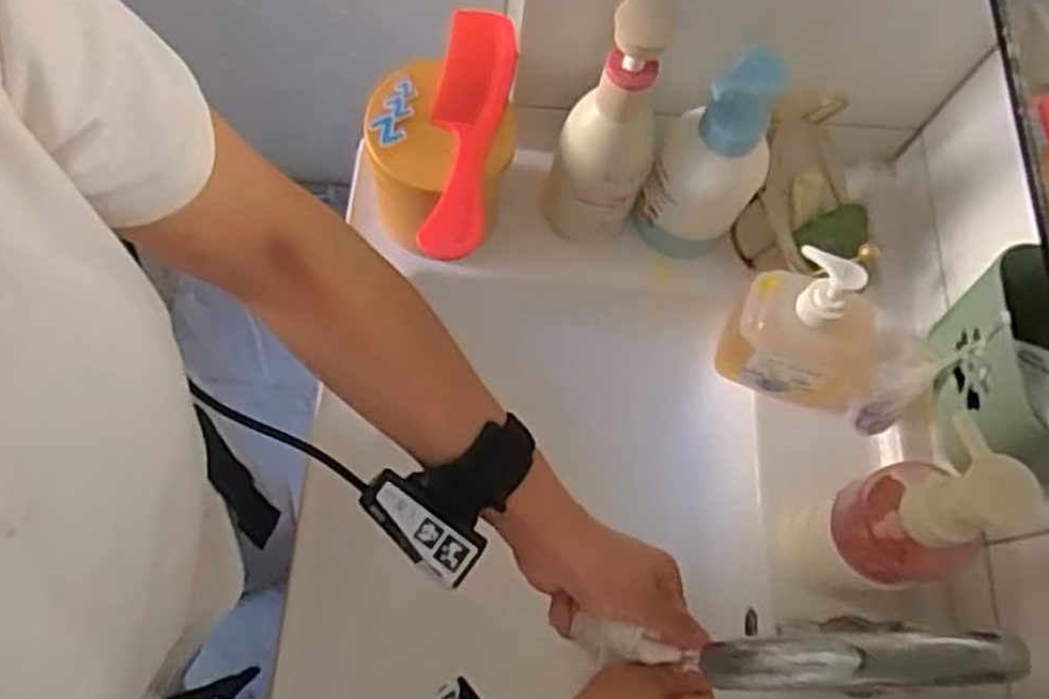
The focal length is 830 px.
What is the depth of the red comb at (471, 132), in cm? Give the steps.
Edges: (489, 11), (440, 260)
Physical span ≈ 18.5 cm
Span in the image = √((489 − 440)² + (260 − 11)²) = 254 px
Distance = focal length × physical span / span in the image = 830 × 18.5 / 254 = 60.5 cm
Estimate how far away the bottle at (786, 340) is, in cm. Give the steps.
Edges: (723, 328), (872, 378)
Physical span ≈ 11.3 cm
Span in the image = √((872 − 723)² + (378 − 328)²) = 157 px
Distance = focal length × physical span / span in the image = 830 × 11.3 / 157 = 59.7 cm
